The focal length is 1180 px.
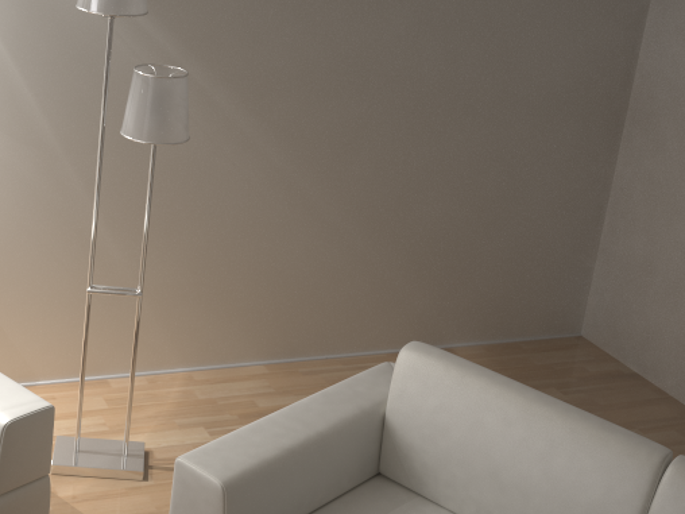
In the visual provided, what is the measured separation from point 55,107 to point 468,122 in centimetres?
167

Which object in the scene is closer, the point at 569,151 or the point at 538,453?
the point at 538,453

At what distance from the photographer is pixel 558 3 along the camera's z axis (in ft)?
15.3

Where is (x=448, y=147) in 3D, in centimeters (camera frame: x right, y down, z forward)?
(41, -43, 468)

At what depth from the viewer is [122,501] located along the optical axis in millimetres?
3634

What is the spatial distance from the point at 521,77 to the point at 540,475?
2145mm

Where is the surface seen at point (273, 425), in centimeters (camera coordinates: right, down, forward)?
(-18, 42, 302)

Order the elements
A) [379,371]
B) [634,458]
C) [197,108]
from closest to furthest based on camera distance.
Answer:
[634,458]
[379,371]
[197,108]

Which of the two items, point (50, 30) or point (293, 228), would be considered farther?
point (293, 228)

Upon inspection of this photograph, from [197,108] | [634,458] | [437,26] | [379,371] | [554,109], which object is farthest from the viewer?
[554,109]

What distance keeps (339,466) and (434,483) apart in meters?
0.25

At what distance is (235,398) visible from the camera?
4354 mm

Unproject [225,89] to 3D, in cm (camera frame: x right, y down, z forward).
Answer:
(-41, -59, 413)

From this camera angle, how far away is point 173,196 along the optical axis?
4.19 m

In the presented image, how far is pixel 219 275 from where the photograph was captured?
14.5 ft

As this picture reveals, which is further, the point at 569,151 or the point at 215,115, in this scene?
the point at 569,151

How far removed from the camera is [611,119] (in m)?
5.02

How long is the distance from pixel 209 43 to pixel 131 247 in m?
0.78

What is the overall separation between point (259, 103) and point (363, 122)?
1.46ft

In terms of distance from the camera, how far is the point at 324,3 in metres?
4.18

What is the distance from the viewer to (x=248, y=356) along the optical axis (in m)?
4.61

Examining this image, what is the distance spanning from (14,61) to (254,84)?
2.87ft

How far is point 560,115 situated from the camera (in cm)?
488
